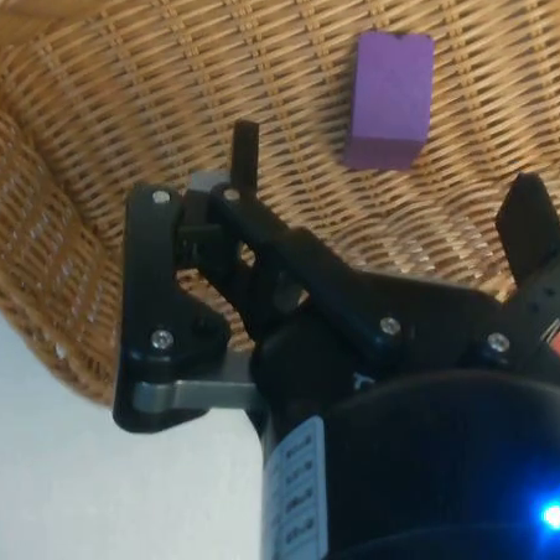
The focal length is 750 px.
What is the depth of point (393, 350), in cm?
13.3
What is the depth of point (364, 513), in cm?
10.3
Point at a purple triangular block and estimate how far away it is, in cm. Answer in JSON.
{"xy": [389, 98], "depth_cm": 29.2}
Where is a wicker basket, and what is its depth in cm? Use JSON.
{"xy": [24, 201], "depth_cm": 31.9}
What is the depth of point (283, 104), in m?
0.316
